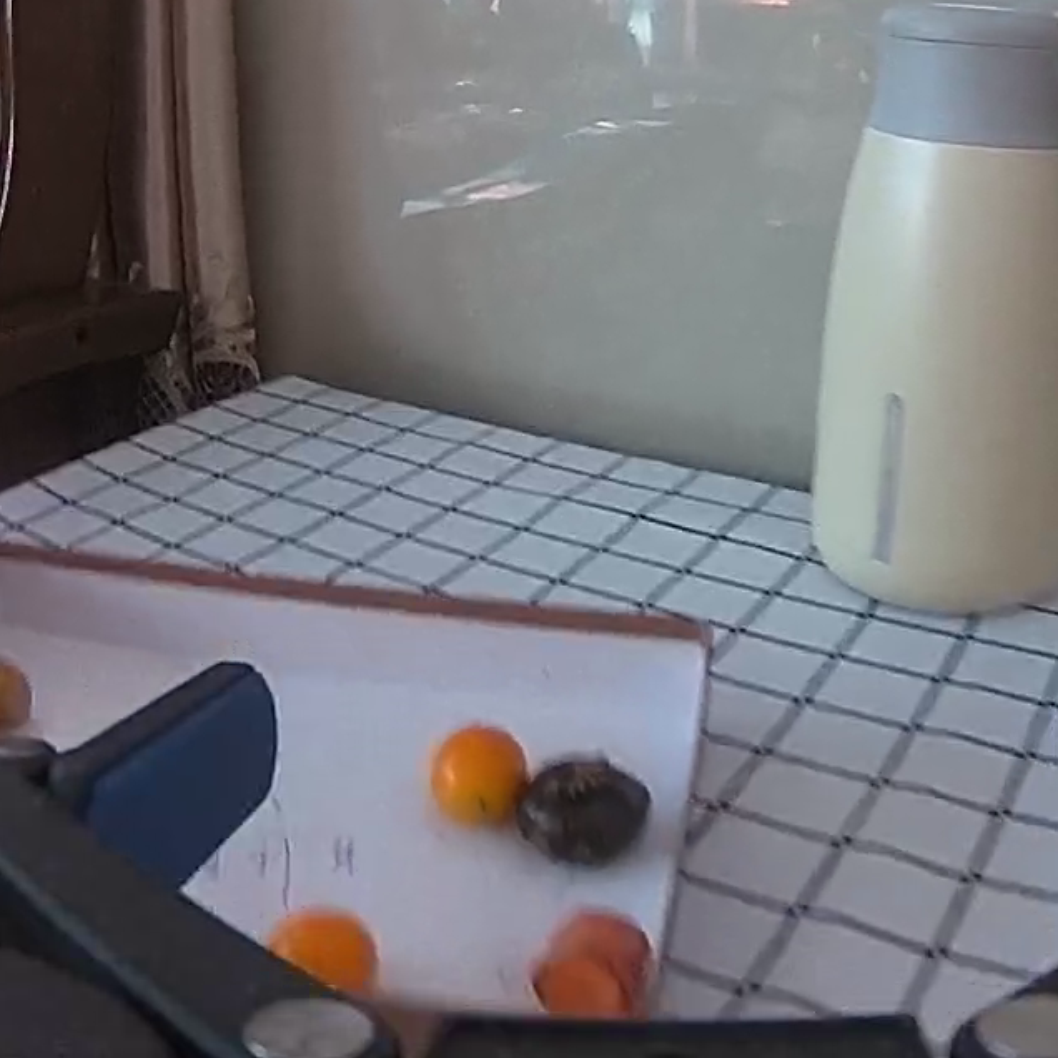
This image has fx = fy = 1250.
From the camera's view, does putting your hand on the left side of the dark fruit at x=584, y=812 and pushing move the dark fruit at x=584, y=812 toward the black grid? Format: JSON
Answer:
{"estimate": "yes"}
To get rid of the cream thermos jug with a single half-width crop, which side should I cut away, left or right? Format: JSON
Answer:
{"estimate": "right"}
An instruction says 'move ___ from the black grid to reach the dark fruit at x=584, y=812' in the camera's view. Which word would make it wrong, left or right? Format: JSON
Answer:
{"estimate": "right"}
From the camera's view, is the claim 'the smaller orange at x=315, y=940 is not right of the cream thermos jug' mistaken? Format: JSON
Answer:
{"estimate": "no"}
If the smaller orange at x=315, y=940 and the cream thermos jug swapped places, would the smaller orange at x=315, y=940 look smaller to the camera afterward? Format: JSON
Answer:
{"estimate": "yes"}
